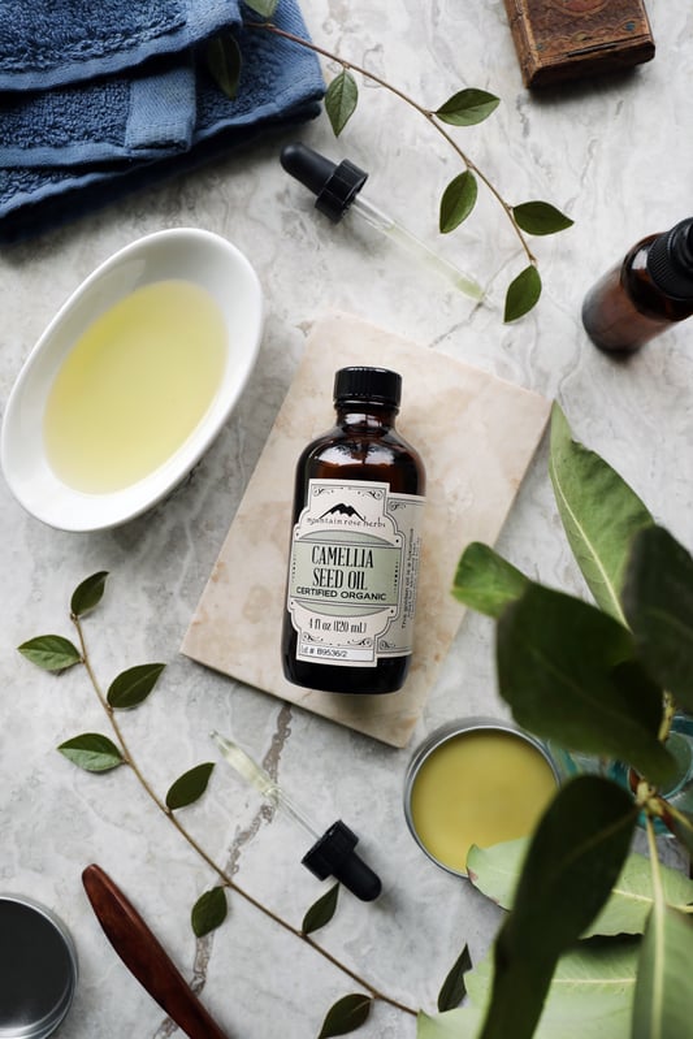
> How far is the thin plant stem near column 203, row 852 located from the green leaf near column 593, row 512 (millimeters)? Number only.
221
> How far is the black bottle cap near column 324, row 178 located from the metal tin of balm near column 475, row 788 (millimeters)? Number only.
239
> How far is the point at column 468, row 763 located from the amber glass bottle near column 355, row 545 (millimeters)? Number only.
99
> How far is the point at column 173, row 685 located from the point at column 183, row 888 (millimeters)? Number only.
80
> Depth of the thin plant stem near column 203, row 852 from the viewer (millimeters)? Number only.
484
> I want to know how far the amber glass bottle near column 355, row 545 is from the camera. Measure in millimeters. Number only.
432
